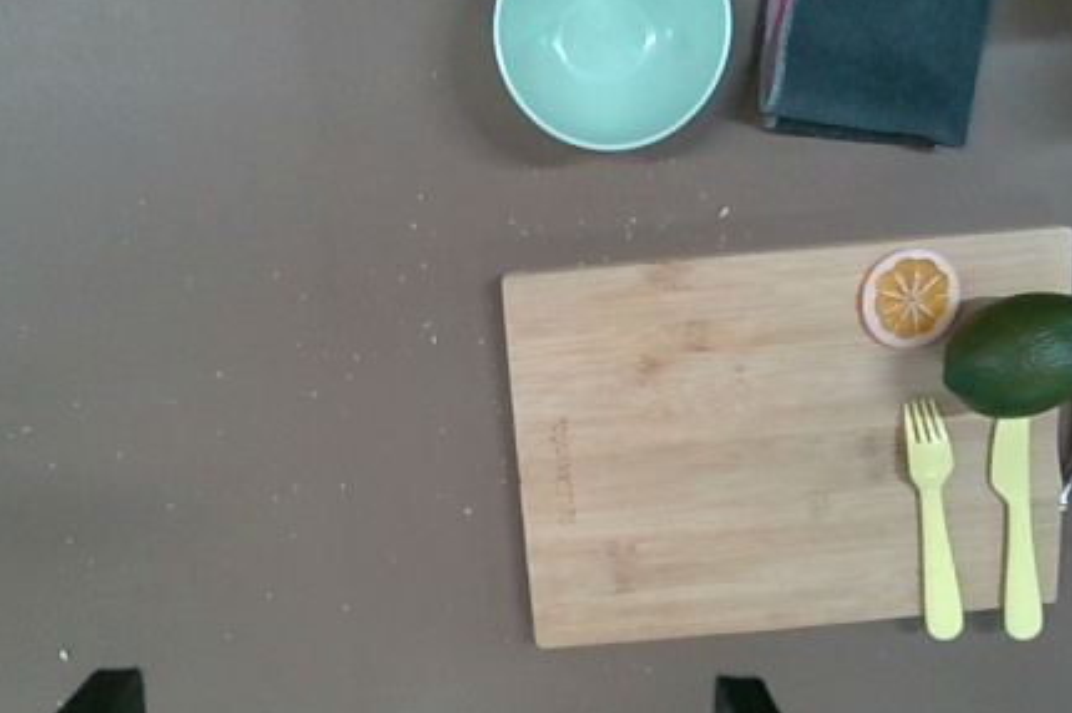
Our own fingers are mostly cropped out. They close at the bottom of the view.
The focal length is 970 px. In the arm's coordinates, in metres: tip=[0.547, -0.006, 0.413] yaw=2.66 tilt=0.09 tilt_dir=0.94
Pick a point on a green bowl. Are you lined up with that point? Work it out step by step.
Green bowl: at (614, 18)
Spot straight below the gripper: (485, 306)
Error right in the image ~ 0.073 m
Error up in the image ~ 0.160 m
Image right, in the arm's axes = (cos(yaw), sin(yaw)) = (cos(2.66), sin(2.66)) = (-0.886, 0.463)
Image up, in the arm's axes = (-sin(yaw), cos(yaw)) = (-0.463, -0.886)
Move = error right * image right + error up * image up = 0.073 * (-0.886, 0.463) + 0.160 * (-0.463, -0.886) = (-0.139, -0.108) m
New position = tip + move = (0.547, -0.006) + (-0.139, -0.108) = (0.408, -0.114) m
Distance to move = sqrt((-0.139)**2 + (-0.108)**2) = 0.176 m
Lined up (within 0.02 m)? 0.176 >= 0.02, so no
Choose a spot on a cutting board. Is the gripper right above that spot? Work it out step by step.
Cutting board: at (714, 487)
Spot straight below the gripper: (485, 306)
Error right in the image ~ 0.136 m
Error up in the image ~ -0.109 m
Image right, in the arm's axes = (cos(yaw), sin(yaw)) = (cos(2.66), sin(2.66)) = (-0.886, 0.463)
Image up, in the arm's axes = (-sin(yaw), cos(yaw)) = (-0.463, -0.886)
Move = error right * image right + error up * image up = 0.136 * (-0.886, 0.463) + (-0.109) * (-0.463, -0.886) = (-0.070, 0.160) m
New position = tip + move = (0.547, -0.006) + (-0.070, 0.160) = (0.477, 0.154) m
Distance to move = sqrt((-0.070)**2 + 0.160**2) = 0.175 m
Lined up (within 0.02 m)? 0.175 >= 0.02, so no
